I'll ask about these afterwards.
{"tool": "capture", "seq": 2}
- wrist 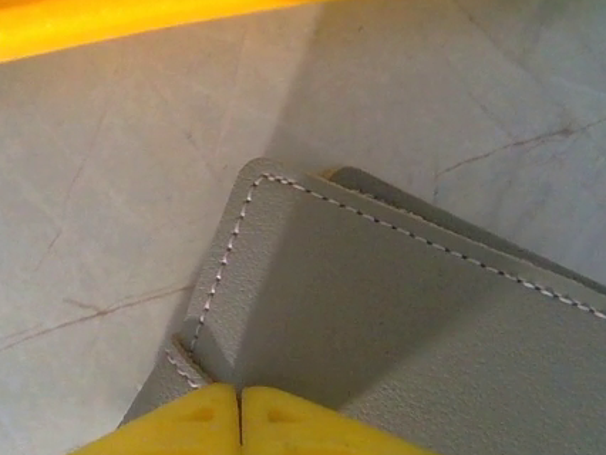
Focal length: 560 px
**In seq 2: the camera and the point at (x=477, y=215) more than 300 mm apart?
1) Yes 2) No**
2

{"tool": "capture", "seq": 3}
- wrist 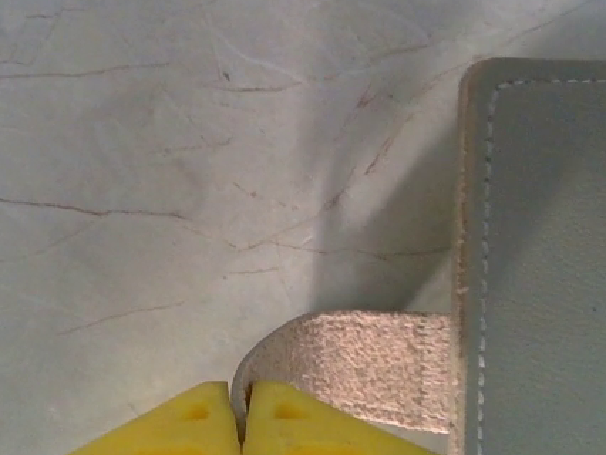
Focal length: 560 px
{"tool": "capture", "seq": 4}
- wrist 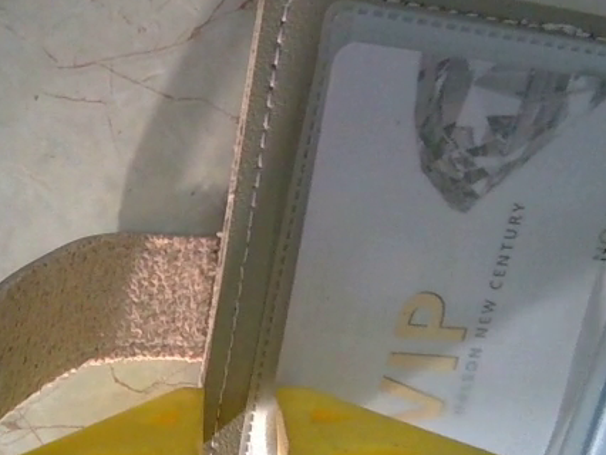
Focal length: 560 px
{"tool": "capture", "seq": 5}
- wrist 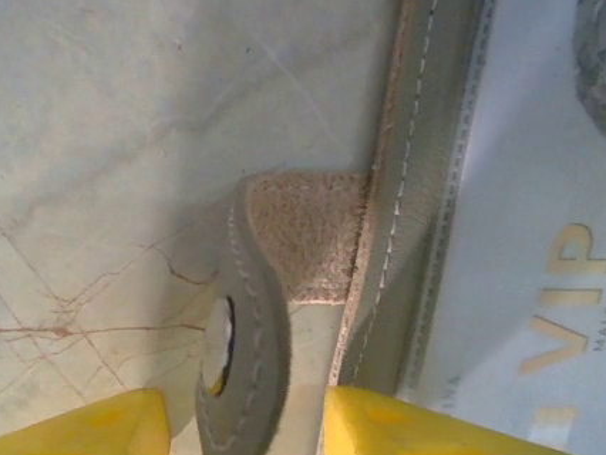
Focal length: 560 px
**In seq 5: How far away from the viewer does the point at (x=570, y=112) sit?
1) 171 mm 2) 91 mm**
2

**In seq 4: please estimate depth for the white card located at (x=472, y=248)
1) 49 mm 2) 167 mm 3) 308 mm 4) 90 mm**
4

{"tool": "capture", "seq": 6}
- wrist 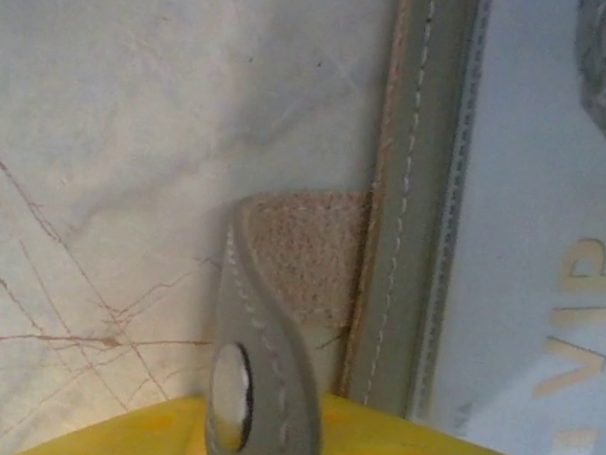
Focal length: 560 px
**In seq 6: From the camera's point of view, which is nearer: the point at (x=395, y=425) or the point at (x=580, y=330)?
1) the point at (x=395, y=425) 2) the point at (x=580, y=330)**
1

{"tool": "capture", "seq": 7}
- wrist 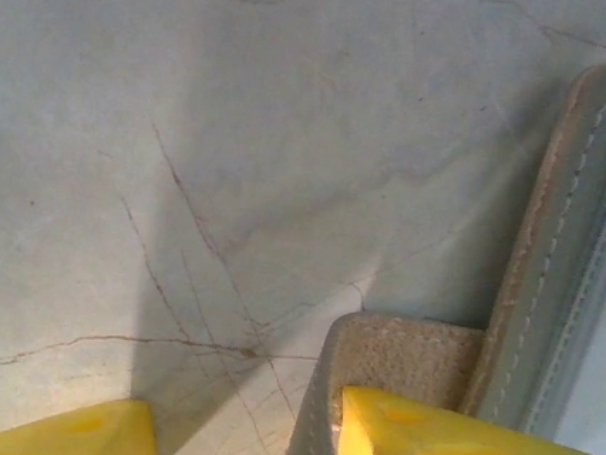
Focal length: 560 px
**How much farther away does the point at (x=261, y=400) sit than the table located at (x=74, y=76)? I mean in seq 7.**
23 mm

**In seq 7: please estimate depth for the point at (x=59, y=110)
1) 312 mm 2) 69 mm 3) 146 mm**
2

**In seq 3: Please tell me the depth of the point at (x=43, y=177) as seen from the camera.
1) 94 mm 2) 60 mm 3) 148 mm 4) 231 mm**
1

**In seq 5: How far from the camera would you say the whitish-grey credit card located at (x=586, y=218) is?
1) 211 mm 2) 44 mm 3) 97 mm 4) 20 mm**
3

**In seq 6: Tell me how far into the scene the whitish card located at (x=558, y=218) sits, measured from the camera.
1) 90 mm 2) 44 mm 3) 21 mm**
1

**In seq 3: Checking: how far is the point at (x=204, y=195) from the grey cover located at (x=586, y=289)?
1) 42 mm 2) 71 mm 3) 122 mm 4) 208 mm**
2

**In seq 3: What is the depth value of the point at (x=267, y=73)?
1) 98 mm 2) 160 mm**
1

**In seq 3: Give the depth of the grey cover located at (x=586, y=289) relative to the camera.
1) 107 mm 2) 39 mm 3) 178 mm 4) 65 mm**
1

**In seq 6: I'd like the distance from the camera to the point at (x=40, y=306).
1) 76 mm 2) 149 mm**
1

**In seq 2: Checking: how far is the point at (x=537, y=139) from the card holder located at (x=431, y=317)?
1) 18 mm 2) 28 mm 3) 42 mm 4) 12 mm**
3

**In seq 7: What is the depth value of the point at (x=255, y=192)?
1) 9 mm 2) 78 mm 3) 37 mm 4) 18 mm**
2

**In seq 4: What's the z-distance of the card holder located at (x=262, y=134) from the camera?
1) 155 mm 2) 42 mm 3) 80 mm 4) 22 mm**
3

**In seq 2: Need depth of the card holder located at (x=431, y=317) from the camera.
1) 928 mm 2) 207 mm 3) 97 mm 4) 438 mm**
3

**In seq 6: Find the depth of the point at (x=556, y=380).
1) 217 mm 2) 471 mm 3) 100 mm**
3

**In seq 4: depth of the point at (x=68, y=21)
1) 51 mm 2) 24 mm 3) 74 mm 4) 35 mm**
3

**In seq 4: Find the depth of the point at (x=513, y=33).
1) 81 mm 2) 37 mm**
1

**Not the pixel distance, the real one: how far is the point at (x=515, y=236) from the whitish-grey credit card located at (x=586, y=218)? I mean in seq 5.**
13 mm

